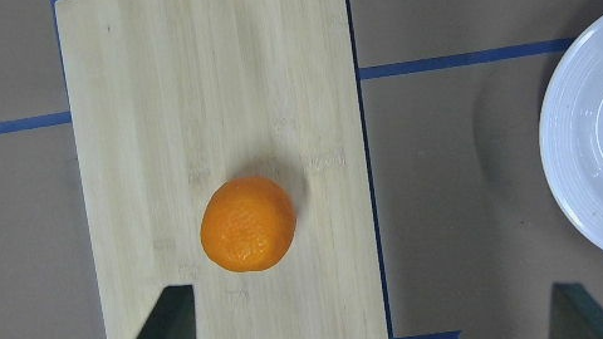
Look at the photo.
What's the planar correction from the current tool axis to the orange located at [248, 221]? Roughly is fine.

Move the gripper 7 centimeters to the left and 7 centimeters down.

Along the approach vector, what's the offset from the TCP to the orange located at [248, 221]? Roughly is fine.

It's 25 centimeters.

